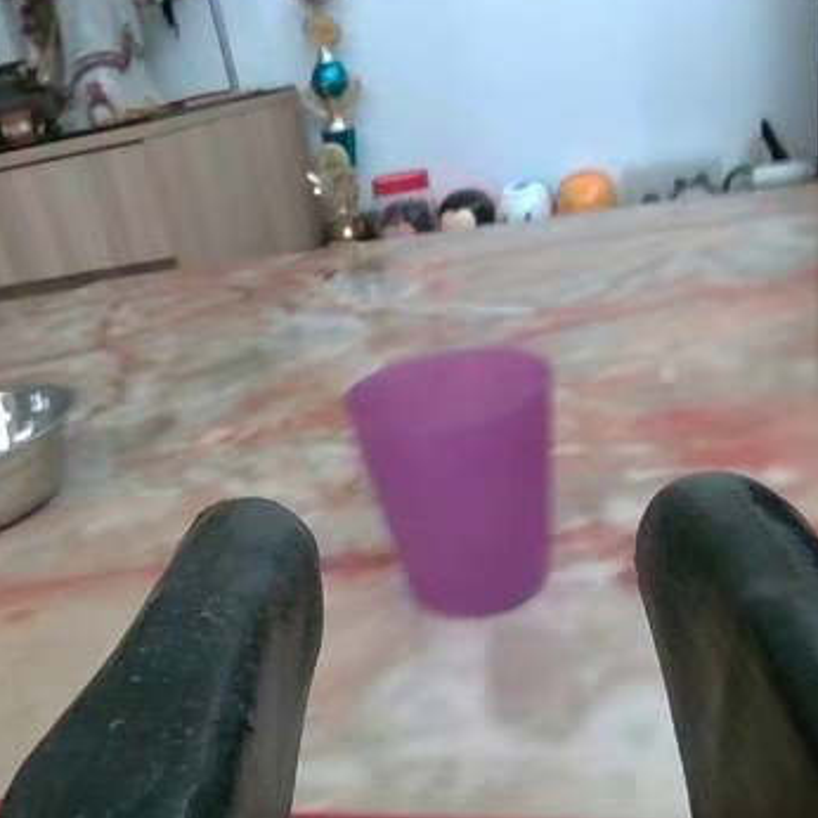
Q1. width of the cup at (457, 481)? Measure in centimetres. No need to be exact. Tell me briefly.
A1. Measured across, the cup at (457, 481) comes to 6 centimetres.

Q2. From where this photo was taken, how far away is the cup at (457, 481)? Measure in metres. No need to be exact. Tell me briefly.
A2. The cup at (457, 481) has a depth from the camera of 0.32 metres.

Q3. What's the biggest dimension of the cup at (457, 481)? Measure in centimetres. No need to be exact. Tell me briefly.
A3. The estimate for the length of the cup at (457, 481) is 10 centimetres.

